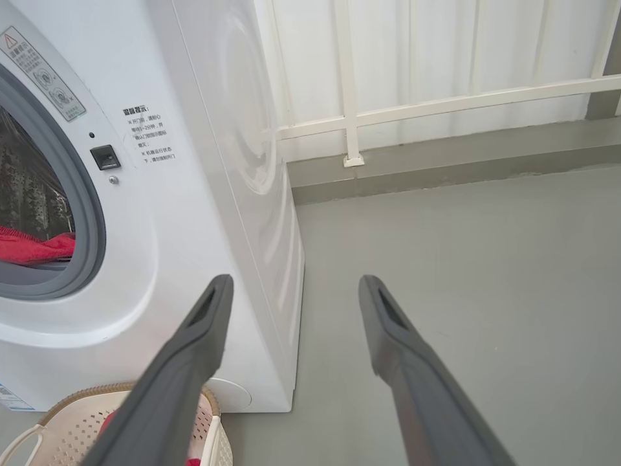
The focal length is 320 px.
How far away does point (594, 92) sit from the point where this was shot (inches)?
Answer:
42.3
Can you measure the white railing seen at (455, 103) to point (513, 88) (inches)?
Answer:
7.1
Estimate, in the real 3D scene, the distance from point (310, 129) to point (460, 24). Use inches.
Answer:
20.6
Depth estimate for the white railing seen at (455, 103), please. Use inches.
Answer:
40.2
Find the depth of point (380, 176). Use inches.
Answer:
40.4
